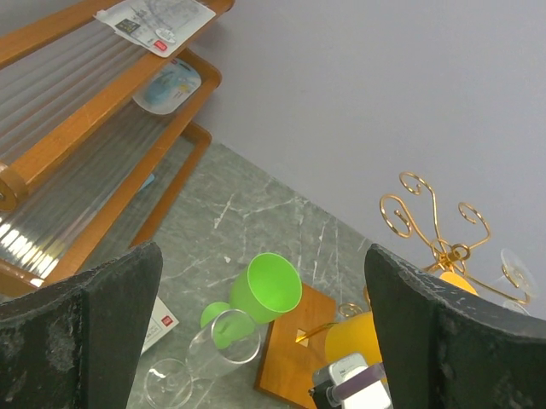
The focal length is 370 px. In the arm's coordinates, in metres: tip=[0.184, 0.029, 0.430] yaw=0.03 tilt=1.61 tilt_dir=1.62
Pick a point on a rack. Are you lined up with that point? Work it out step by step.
Rack: at (40, 146)
Spot straight below the gripper: (154, 353)
Offset right in the image ≈ -0.118 m
Offset up in the image ≈ 0.125 m
Image right, in the arm's axes = (cos(yaw), sin(yaw)) = (cos(0.03), sin(0.03)) = (1.000, 0.030)
Image up, in the arm's axes = (-sin(yaw), cos(yaw)) = (-0.030, 1.000)
Move = offset right · image right + offset up · image up = -0.118 · (1.000, 0.030) + 0.125 · (-0.030, 1.000) = (-0.122, 0.121) m
Target = tip + move = (0.184, 0.029) + (-0.122, 0.121) = (0.062, 0.150) m
Length of the move = √((-0.122)² + 0.121²) = 0.172 m
Lined up (within 0.02 m)? 0.172 ≥ 0.02, so no
